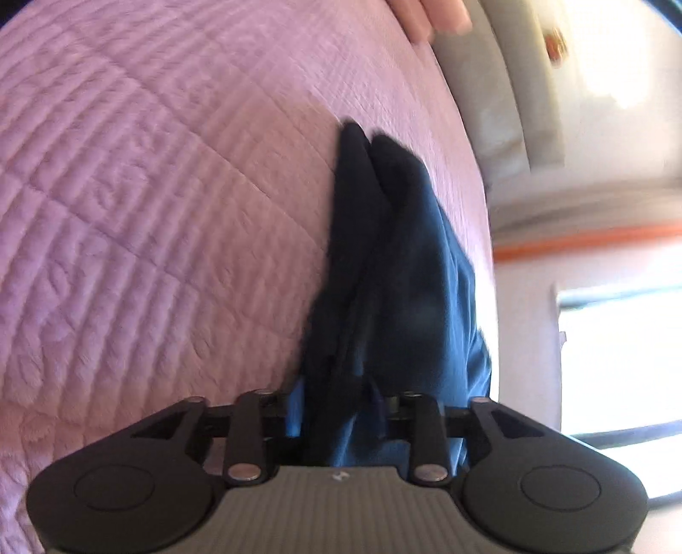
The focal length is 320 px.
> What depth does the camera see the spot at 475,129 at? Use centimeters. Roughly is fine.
Around 156 cm.
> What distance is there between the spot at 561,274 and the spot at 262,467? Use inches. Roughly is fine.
Around 104 in.
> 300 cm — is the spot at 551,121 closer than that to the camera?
Yep.
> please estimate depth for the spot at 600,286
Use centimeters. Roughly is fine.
Around 180 cm.
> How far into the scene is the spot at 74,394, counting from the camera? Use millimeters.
Around 69 mm.
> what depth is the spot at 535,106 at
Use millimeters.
Around 1320 mm.
